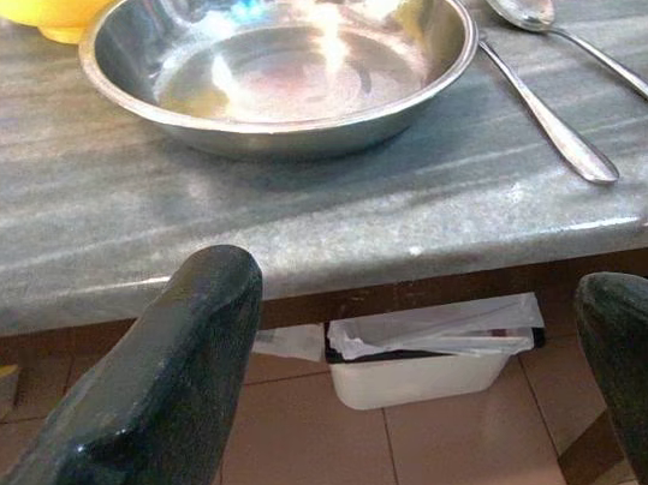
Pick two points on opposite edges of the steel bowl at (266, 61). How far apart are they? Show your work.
Real span ≈ 14.5 cm
Edge pixels: (81, 61), (470, 61)
Apparent span = 470 - 81 = 389 px
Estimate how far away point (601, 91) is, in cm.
22.3
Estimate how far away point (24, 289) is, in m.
0.148
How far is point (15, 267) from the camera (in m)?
0.153
